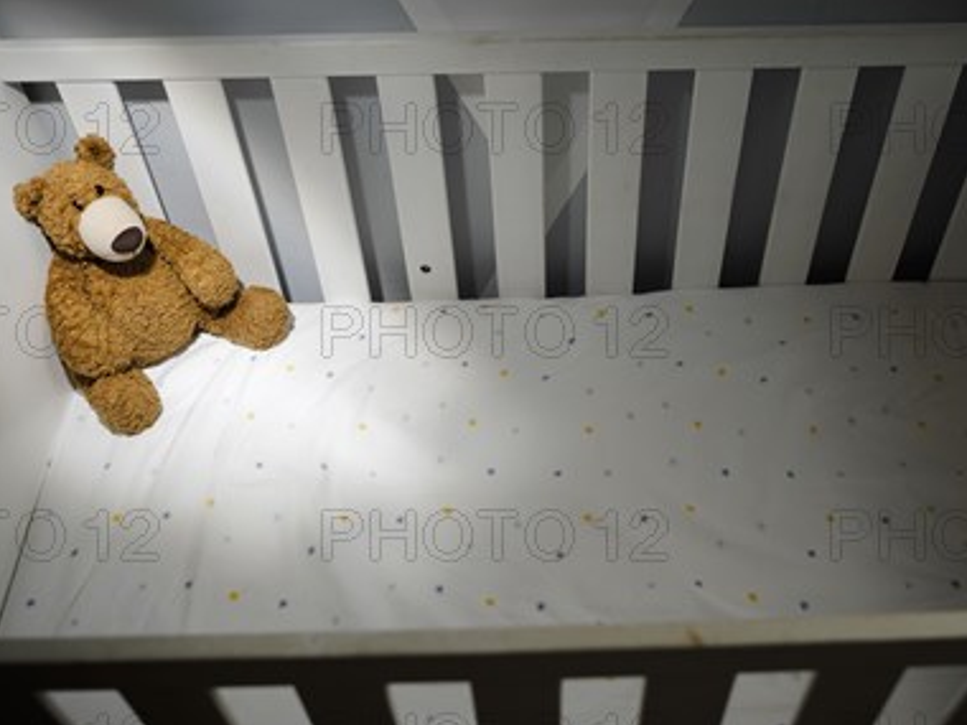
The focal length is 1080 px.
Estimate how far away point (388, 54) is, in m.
1.015
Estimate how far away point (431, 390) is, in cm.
116.8
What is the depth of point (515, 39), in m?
1.011
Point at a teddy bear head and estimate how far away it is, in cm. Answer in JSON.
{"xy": [85, 207], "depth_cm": 102.6}
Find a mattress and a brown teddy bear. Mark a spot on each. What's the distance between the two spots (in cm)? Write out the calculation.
Mattress: at (619, 507), depth ≈ 107.3 cm
Brown teddy bear: at (131, 286), depth ≈ 110.4 cm
Offset in the image plane ≈ 54.4 cm
Depth offset = 110.4 - 107.3 = 3.1 cm
Total distance = sqrt(offset in the image plane^2 + depth offset^2) = sqrt(54.4^2 + 3.1^2) = 54.5 cm
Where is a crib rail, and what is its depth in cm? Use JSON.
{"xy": [622, 143], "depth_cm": 110.1}
